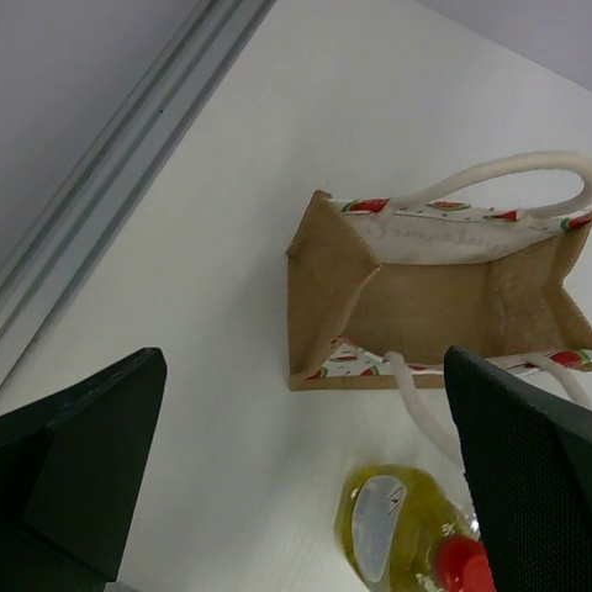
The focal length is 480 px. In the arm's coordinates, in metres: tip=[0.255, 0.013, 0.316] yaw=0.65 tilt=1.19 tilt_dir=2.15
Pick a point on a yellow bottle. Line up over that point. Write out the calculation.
Yellow bottle: at (402, 530)
Going straight down, the gripper lands at: (248, 419)
Offset right in the image ≈ 0.089 m
Offset up in the image ≈ -0.074 m
Image right, in the arm's axes = (cos(yaw), sin(yaw)) = (cos(0.65), sin(0.65)) = (0.796, 0.605)
Image up, in the arm's axes = (-sin(yaw), cos(yaw)) = (-0.605, 0.796)
Move = offset right · image right + offset up · image up = 0.089 · (0.796, 0.605) + (-0.074) · (-0.605, 0.796) = (0.116, -0.005) m
New position = tip + move = (0.255, 0.013) + (0.116, -0.005) = (0.371, 0.008) m
Distance to move = √(0.116² + (-0.005)²) = 0.116 m
Lined up before moving (within 0.02 m)? 0.116 ≥ 0.02, so no
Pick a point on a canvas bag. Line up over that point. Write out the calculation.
Canvas bag: at (440, 296)
Going straight down, the gripper lands at: (248, 419)
Offset right in the image ≈ 0.192 m
Offset up in the image ≈ 0.122 m
Image right, in the arm's axes = (cos(yaw), sin(yaw)) = (cos(0.65), sin(0.65)) = (0.796, 0.605)
Image up, in the arm's axes = (-sin(yaw), cos(yaw)) = (-0.605, 0.796)
Move = offset right · image right + offset up · image up = 0.192 · (0.796, 0.605) + 0.122 · (-0.605, 0.796) = (0.079, 0.213) m
New position = tip + move = (0.255, 0.013) + (0.079, 0.213) = (0.334, 0.226) m
Distance to move = √(0.079² + 0.213²) = 0.227 m
Lined up before moving (within 0.02 m)? 0.227 ≥ 0.02, so no
